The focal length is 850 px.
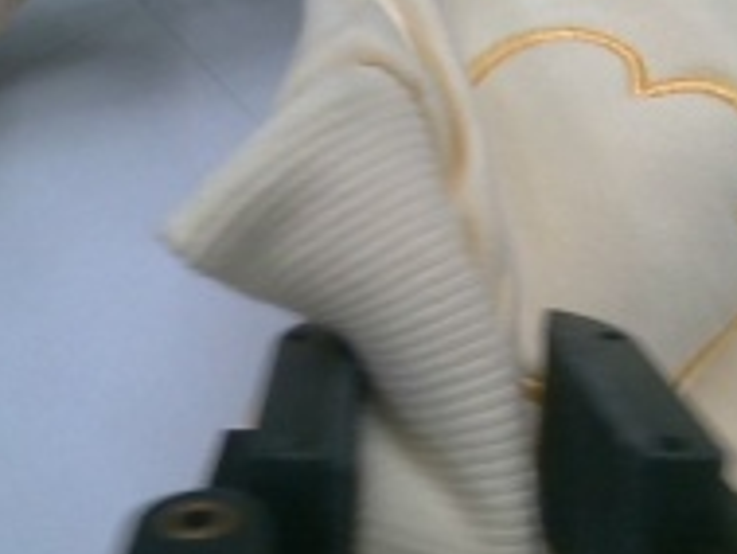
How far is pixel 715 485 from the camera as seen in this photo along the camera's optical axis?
0.072m

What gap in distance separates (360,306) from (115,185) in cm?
15.5

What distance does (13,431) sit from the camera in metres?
0.186

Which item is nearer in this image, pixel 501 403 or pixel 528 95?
pixel 501 403

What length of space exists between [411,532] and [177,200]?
0.492 ft

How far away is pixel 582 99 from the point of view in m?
0.141

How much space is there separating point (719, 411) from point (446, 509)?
0.081m

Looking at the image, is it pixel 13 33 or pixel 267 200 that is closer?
pixel 267 200

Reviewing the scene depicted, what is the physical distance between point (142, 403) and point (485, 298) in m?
0.109

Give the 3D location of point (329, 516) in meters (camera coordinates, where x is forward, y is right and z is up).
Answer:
(0.074, -0.003, -0.021)

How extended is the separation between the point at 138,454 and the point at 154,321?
0.114 feet

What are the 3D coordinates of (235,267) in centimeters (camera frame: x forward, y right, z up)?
(9.6, -1.5, 0.1)

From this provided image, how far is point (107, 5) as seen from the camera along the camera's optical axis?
292 mm

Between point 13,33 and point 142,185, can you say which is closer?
point 142,185

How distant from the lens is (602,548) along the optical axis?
7.8 centimetres

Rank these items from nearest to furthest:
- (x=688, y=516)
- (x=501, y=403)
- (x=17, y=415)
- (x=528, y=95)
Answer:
1. (x=688, y=516)
2. (x=501, y=403)
3. (x=528, y=95)
4. (x=17, y=415)

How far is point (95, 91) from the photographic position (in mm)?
261

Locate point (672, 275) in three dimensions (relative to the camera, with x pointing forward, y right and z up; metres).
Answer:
(0.129, 0.046, 0.000)

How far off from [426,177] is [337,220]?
12 mm

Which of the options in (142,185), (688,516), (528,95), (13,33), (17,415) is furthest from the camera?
(13,33)

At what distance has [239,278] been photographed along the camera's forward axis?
97 millimetres

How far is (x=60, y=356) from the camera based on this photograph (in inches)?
7.73

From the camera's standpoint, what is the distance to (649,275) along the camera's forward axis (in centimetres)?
12.8
